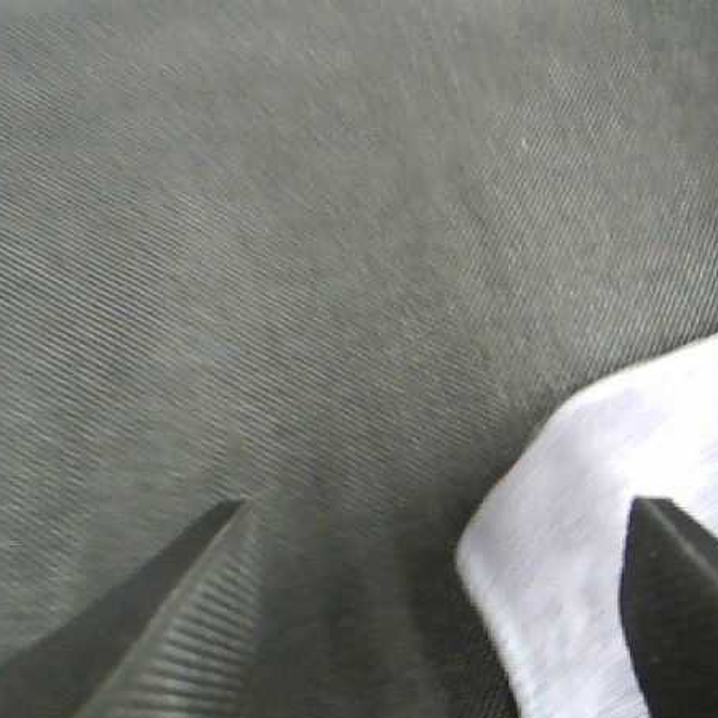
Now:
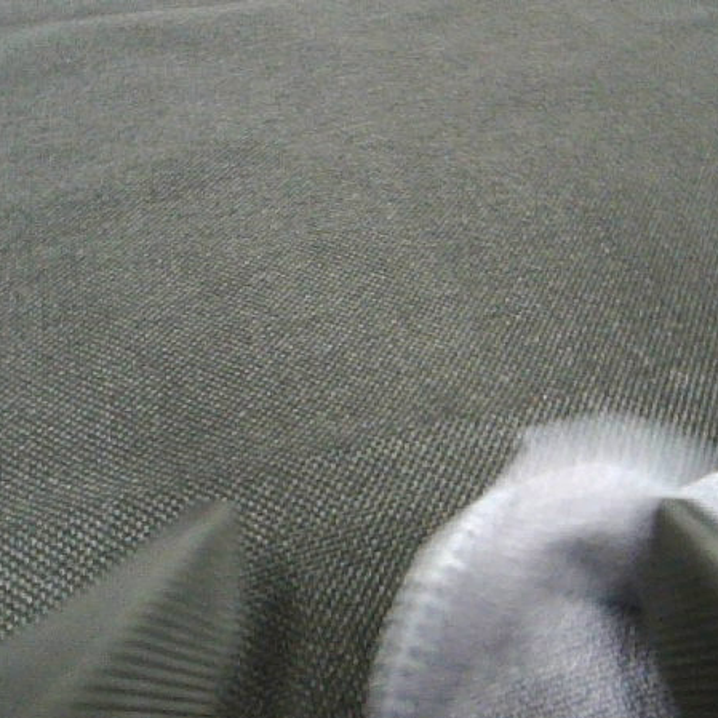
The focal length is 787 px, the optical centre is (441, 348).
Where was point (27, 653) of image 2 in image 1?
on the gripper
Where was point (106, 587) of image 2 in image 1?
on the gripper
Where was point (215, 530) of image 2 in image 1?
on the gripper
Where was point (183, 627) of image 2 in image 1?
on the gripper
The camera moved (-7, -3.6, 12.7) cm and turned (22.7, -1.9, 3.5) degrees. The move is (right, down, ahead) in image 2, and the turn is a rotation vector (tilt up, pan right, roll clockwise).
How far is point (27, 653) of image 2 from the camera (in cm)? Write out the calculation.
Same point in image 1: it moves with the camera, so can't triangulate
Estimated depth ≈ 7.6 cm
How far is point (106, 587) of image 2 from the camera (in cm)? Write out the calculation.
Same point in image 1: it moves with the camera, so can't triangulate
Estimated depth ≈ 9.0 cm
